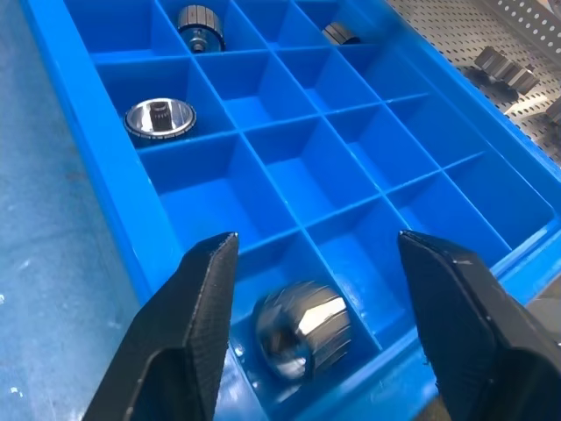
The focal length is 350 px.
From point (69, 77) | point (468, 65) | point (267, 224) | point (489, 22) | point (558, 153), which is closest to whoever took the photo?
point (69, 77)

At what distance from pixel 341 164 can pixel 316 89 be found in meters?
0.090

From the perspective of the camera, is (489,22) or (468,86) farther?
(489,22)

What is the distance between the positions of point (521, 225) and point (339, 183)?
0.120m

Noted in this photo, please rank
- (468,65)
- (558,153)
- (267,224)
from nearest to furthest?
1. (267,224)
2. (558,153)
3. (468,65)

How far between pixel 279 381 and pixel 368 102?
180 millimetres

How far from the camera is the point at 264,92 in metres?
0.228

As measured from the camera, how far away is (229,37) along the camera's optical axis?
23.9 cm

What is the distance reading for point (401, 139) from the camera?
0.718ft

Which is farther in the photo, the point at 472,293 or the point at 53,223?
the point at 53,223

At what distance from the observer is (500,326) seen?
0.199 ft

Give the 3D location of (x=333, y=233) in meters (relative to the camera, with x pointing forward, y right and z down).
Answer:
(0.184, 0.029, 0.011)

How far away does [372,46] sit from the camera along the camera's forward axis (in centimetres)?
26.3

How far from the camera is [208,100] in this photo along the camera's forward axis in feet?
0.595

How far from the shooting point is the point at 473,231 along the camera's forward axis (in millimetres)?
195

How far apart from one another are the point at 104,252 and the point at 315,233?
0.310ft

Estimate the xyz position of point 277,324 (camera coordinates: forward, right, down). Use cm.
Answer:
(12.9, -0.1, 4.1)

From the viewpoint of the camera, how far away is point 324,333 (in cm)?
12.5

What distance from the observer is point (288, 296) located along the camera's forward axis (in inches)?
5.25

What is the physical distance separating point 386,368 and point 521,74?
1.549 ft

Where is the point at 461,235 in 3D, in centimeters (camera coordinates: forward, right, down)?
(20.1, 10.6, 1.3)

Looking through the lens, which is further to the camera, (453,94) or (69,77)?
(453,94)

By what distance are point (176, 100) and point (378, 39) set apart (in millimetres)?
174
